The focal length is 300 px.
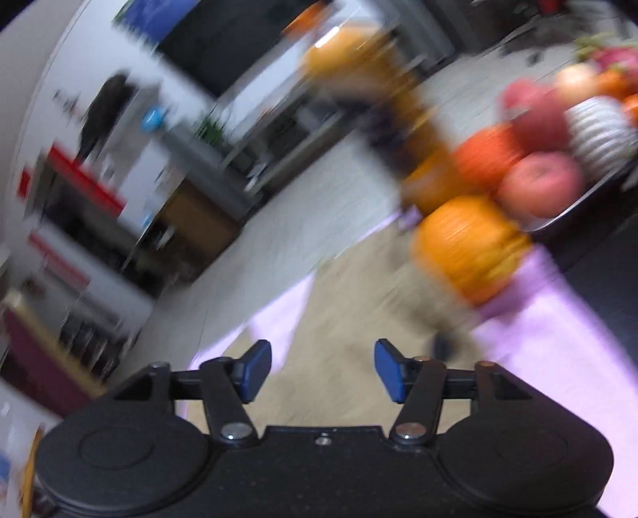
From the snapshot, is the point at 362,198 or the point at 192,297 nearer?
the point at 362,198

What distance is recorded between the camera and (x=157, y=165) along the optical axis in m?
2.158

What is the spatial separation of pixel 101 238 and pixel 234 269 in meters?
3.091

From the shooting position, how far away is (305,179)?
2.013m

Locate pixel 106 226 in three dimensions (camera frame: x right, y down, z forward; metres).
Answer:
(-3.065, -0.690, 3.283)

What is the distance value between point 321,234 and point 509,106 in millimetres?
1209

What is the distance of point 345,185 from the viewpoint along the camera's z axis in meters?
1.545

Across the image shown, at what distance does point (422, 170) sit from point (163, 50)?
2.469m

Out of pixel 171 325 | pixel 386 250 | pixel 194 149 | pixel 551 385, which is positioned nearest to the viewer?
pixel 551 385

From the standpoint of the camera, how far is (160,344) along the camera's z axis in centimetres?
235.0

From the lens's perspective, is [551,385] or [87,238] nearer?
[551,385]

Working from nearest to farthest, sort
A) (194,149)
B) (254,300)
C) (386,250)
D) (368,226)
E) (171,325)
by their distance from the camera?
(386,250) < (368,226) < (254,300) < (194,149) < (171,325)

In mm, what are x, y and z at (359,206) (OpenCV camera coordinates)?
(159, -321, 1327)

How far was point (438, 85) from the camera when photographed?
1568 millimetres

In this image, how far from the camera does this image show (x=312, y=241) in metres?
1.445

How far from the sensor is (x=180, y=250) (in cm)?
234.7

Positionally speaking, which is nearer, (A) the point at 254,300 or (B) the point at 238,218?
(A) the point at 254,300

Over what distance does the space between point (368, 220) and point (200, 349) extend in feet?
4.096

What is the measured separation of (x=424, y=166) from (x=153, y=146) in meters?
2.567

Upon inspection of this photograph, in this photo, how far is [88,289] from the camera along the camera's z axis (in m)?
2.961

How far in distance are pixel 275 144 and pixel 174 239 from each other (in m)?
1.152

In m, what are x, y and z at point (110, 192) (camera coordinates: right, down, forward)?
(-2.089, -0.817, 2.242)

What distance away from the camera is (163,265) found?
242.7 cm
